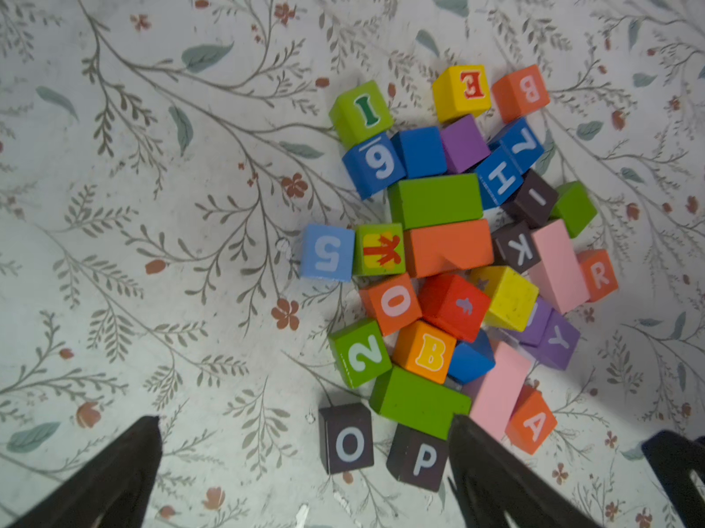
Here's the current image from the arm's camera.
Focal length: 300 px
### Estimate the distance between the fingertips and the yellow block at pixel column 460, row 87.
21.6 centimeters.

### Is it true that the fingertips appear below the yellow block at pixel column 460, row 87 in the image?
Yes.

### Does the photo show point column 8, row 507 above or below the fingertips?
Below.

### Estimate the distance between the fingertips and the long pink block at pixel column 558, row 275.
21.5 centimeters.

